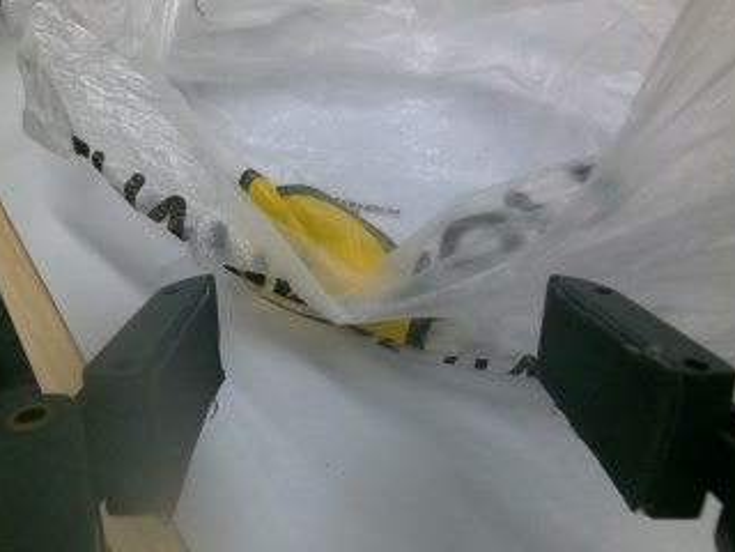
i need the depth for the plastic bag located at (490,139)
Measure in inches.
The distance from the camera to the plastic bag located at (490,139) is 9.2 inches.
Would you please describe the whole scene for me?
A crumpled, translucent plastic bag with dark printing and a yellow patch lies on a white surface. Two dark gripper jaws reach in from the left and right in front of it. A strip of light, wood-coloured material runs along the left side.
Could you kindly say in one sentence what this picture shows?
The picture shows a crumpled, see-through plastic bag with dark and yellow markings on a white surface, with a dark gripper jaw on each side.
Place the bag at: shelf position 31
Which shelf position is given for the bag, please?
Shelf position 31
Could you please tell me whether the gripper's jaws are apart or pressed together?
They are apart.
